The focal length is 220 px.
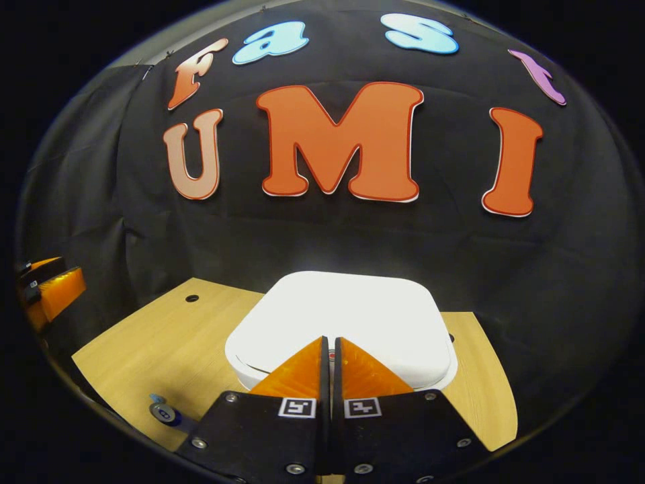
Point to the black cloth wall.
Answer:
(569, 269)

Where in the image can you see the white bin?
[337,323]

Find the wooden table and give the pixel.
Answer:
(159, 349)

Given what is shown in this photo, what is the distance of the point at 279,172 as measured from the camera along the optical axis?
18.17 inches

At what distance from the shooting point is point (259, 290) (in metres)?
0.640

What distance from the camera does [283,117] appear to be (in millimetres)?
401

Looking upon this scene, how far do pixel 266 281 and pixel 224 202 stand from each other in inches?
11.27

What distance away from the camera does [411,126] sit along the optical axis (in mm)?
347

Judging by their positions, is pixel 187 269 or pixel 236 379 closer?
pixel 236 379

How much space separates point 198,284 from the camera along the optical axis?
0.702 meters

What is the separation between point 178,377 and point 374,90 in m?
0.848

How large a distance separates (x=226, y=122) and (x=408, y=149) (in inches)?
17.78

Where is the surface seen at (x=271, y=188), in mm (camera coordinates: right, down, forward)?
(-120, -143, 484)

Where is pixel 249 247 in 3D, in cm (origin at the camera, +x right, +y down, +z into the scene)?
(-20.5, 1.7, 57.9)

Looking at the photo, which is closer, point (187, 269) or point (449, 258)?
point (449, 258)

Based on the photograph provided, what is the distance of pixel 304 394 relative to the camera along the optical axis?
0.243ft

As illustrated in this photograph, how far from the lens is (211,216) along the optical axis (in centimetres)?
57.3

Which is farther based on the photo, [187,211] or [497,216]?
[187,211]

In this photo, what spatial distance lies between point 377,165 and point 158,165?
2.361 feet

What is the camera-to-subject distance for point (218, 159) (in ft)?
1.610
